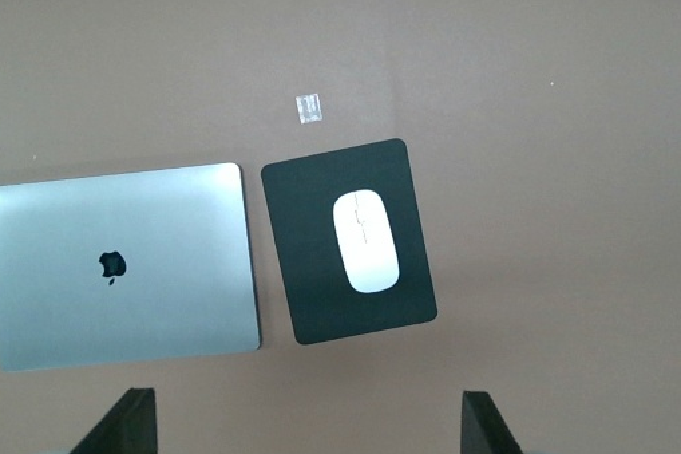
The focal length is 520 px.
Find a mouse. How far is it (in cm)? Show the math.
Location: (365, 241)
Edges: (353, 192), (378, 291)
Size in pixels = sqrt((378 - 353)^2 + (291 - 192)^2) = 102 px
Actual size: about 11.4 cm
Depth = focal length * actual size / size in pixels = 520 * 11.4 / 102 = 58.1 cm
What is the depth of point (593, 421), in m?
0.59
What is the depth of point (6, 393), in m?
0.60
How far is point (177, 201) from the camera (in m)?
0.57
